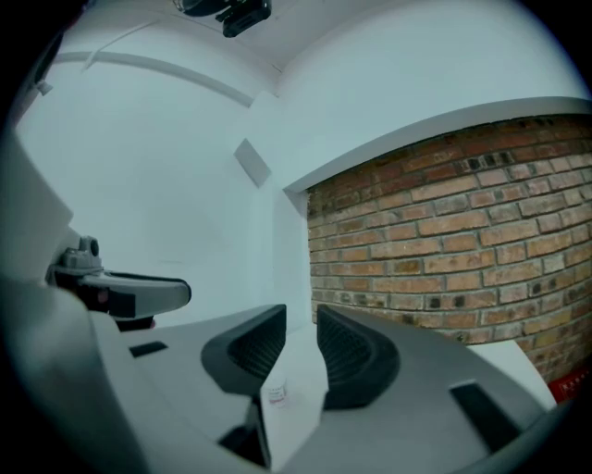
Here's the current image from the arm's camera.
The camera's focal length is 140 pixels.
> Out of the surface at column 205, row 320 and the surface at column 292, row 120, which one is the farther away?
The surface at column 292, row 120 lies farther out.
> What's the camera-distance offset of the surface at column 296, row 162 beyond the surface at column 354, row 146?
18.8 cm.
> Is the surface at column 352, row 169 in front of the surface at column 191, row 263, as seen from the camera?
No.
